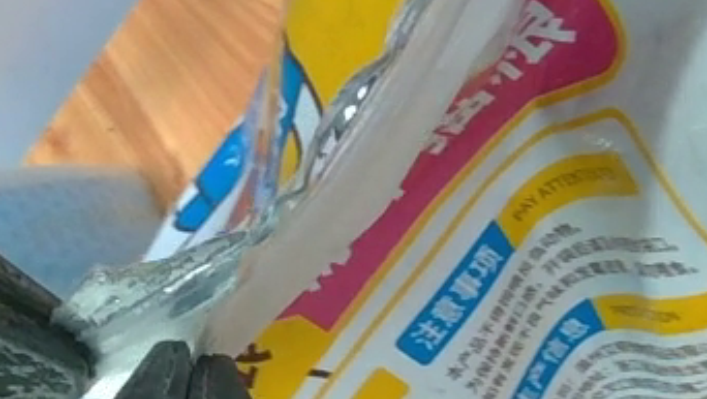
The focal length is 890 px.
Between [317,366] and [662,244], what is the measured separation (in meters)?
0.07

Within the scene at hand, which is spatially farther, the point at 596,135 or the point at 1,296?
the point at 596,135

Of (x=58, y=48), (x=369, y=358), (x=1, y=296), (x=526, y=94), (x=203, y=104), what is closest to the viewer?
(x=1, y=296)

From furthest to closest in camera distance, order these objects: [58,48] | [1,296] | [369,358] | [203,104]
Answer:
[58,48] → [203,104] → [369,358] → [1,296]

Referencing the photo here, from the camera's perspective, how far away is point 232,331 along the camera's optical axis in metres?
0.15

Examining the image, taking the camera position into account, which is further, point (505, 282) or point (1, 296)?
point (505, 282)

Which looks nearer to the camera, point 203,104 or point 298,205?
point 298,205

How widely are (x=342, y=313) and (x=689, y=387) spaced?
0.300ft

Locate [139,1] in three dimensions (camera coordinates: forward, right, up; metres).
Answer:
(0.533, -0.131, 0.120)

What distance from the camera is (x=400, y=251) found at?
0.550 feet

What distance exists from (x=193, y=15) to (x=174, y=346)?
0.39 metres

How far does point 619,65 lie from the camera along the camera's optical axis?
0.16 meters

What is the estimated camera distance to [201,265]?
0.14 meters

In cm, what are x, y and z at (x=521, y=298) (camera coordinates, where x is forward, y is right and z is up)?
(18.9, 3.4, -2.1)

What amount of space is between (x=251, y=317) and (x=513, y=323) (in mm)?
65

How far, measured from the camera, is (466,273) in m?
0.18

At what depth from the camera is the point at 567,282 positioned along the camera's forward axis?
0.19 m

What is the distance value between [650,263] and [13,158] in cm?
50.7

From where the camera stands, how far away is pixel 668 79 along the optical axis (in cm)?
16.6

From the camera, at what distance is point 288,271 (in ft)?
0.49

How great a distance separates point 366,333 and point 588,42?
0.217 ft

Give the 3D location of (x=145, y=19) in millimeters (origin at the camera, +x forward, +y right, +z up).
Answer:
(527, -125, 108)

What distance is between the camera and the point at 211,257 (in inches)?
5.54
